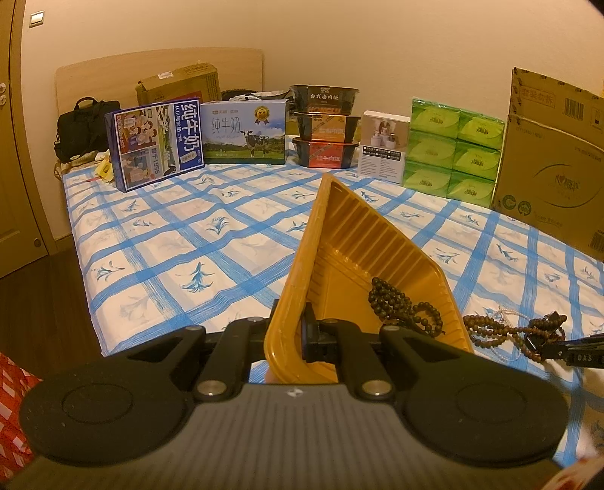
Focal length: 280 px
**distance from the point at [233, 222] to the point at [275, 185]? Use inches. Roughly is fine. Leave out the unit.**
9

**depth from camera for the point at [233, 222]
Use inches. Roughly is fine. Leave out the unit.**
20

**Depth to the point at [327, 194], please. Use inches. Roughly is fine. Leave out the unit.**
11

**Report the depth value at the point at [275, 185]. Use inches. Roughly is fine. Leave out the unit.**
27

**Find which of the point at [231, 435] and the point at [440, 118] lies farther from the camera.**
point at [440, 118]

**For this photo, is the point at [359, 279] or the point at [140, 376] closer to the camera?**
point at [140, 376]

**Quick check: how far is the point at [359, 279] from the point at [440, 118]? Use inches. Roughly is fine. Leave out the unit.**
21

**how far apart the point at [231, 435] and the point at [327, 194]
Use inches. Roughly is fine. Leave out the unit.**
10

